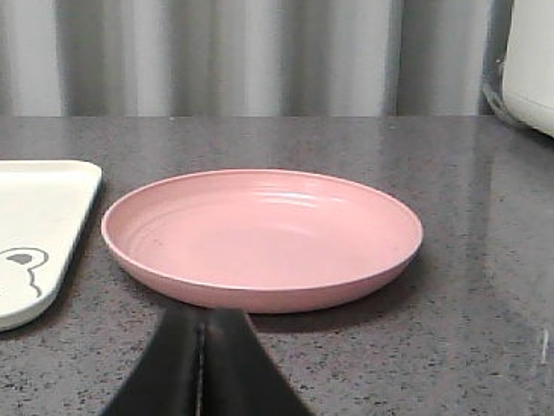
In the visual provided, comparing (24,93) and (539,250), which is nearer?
(539,250)

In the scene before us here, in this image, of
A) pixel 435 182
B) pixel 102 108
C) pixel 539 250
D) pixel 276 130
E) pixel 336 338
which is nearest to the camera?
pixel 336 338

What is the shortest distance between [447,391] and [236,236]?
18.6 cm

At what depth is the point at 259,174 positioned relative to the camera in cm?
56.0

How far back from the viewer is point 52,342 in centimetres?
38.1

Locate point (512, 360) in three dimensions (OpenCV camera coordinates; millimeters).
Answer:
(114, 74, 385)

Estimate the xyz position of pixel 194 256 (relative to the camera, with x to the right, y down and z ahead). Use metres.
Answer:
(-0.052, 0.031, 0.470)

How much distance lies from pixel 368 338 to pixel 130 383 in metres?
0.315

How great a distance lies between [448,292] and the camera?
44.9 cm

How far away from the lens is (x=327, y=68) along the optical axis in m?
0.870

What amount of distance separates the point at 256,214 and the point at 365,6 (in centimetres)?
38.9

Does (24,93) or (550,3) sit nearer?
(550,3)

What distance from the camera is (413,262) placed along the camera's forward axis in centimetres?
48.4

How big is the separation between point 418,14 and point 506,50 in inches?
4.61

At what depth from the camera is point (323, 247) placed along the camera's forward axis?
0.486 meters

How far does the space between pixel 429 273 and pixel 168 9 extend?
47.8cm

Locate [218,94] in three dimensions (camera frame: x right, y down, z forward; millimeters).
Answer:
(-67, -131, 864)

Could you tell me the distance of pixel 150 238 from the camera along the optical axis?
0.485m

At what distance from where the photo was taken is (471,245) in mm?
513

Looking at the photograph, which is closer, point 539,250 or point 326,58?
point 539,250

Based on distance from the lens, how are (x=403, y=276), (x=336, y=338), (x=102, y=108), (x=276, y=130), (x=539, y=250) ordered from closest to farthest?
(x=336, y=338) < (x=403, y=276) < (x=539, y=250) < (x=276, y=130) < (x=102, y=108)

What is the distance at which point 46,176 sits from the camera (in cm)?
60.4

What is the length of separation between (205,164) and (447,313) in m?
0.307
